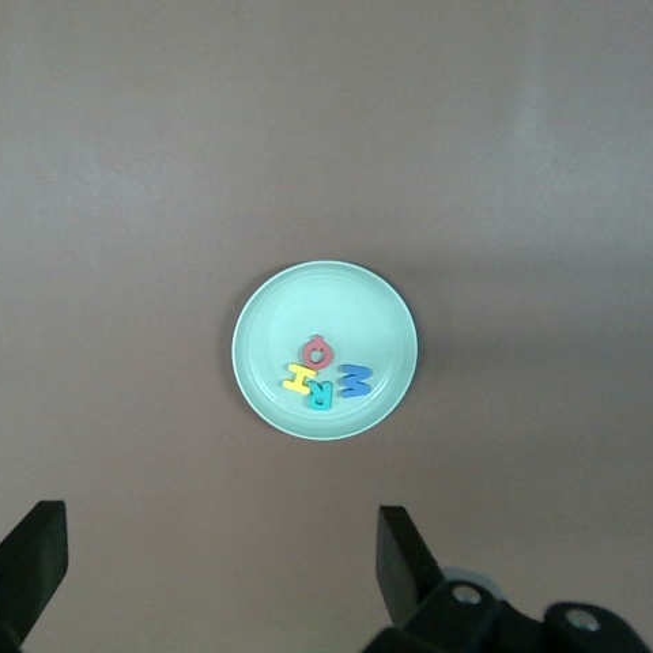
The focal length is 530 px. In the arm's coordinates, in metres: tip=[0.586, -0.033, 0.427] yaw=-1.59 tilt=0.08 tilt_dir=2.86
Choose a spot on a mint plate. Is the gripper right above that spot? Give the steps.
Mint plate: at (267, 342)
Where the gripper would land: (256, 325)
Error right in the image ≈ 0.011 m
Error up in the image ≈ -0.019 m
Image right, in the arm's axes = (cos(yaw), sin(yaw)) = (cos(-1.59), sin(-1.59)) = (-0.019, -1.000)
Image up, in the arm's axes = (-sin(yaw), cos(yaw)) = (1.000, -0.019)
Move = error right * image right + error up * image up = 0.011 * (-0.019, -1.000) + (-0.019) * (1.000, -0.019) = (-0.019, -0.011) m
Target = tip + move = (0.586, -0.033) + (-0.019, -0.011) = (0.567, -0.044) m
Length of the move = sqrt((-0.019)^2 + (-0.011)^2) = 0.022 m
Lined up (within 0.02 m)? 0.022 >= 0.02, so no
